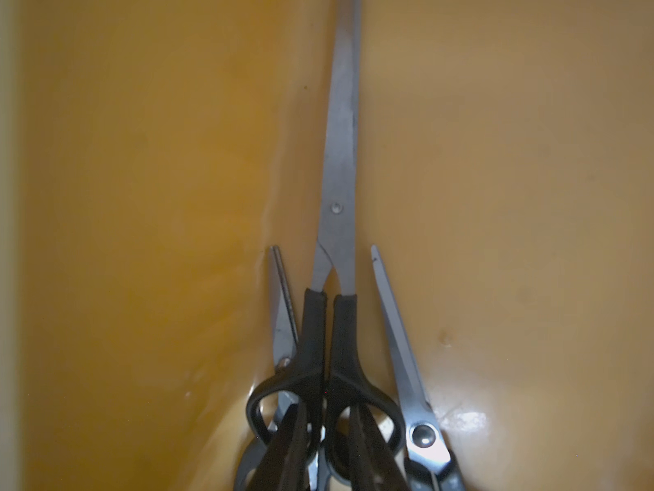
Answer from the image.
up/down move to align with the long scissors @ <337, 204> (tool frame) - up: 62 mm
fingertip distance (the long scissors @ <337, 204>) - 66 mm
